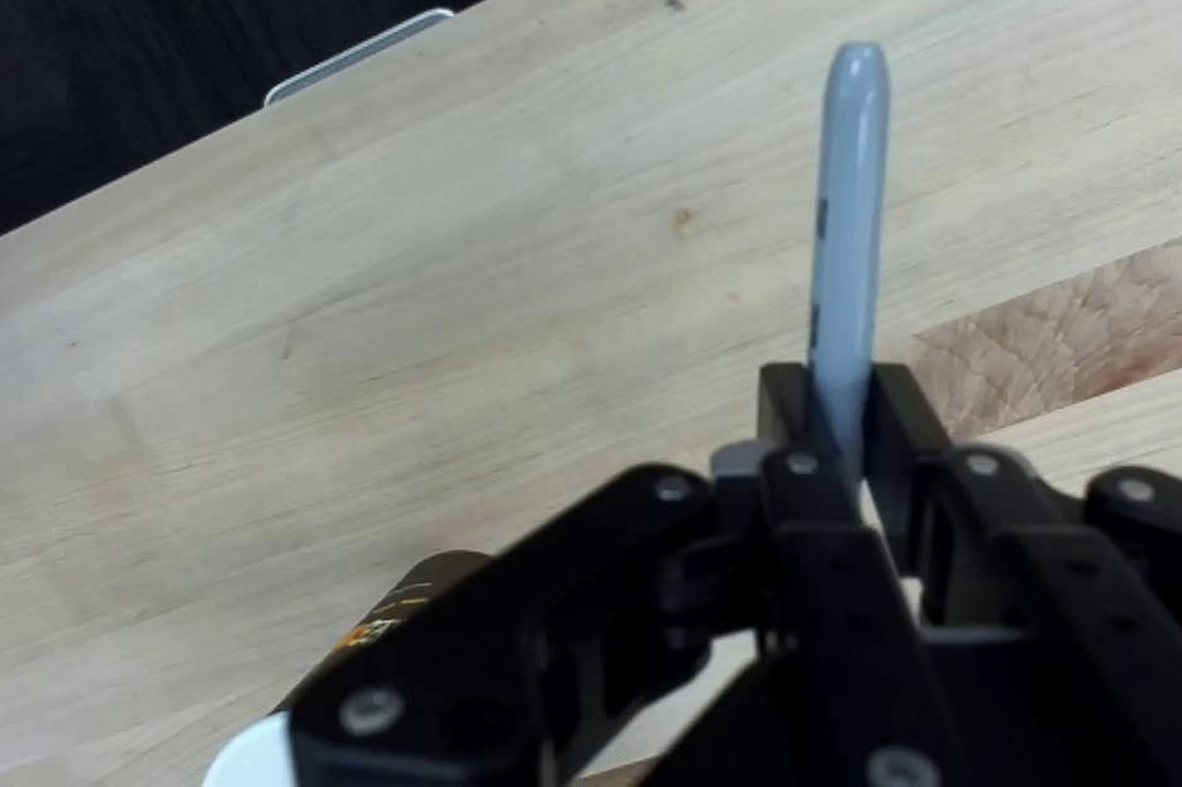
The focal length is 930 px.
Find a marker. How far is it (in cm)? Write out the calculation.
Position in the image: (851, 243)
Opposite edges: (812, 260), (879, 264)
Span in the image = √((879 − 812)² + (264 − 260)²) = 67 px
True span ≈ 1.1 cm
Distance = focal length × true span / span in the image = 930 × 1.1 / 67 = 15.3 cm
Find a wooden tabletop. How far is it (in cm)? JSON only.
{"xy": [489, 257], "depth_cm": 31.3}
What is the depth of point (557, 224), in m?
0.307
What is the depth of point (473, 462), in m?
0.335
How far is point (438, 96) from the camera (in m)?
0.298
